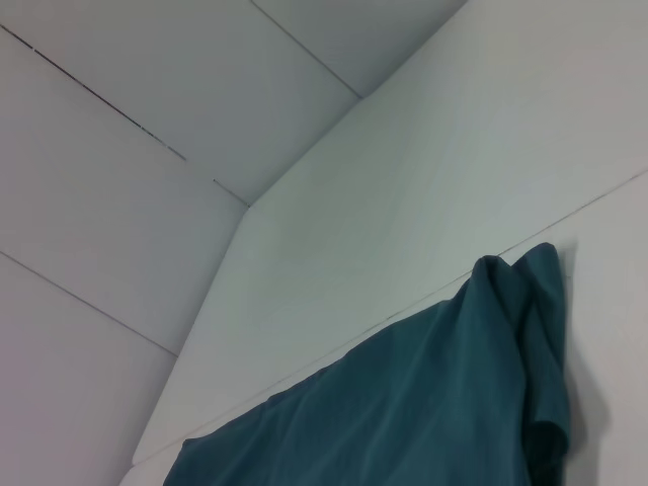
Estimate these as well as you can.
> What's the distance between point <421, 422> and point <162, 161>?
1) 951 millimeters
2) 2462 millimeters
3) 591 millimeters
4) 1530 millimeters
1) 951 millimeters
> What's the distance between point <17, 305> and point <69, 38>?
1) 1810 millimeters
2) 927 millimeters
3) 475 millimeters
3) 475 millimeters
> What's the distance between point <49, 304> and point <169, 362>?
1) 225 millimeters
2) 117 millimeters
1) 225 millimeters
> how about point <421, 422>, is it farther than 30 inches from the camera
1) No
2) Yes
1) No
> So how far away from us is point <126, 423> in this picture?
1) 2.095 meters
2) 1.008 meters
2) 1.008 meters
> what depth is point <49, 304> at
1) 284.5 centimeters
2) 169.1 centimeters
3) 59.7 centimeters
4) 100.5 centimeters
4) 100.5 centimeters
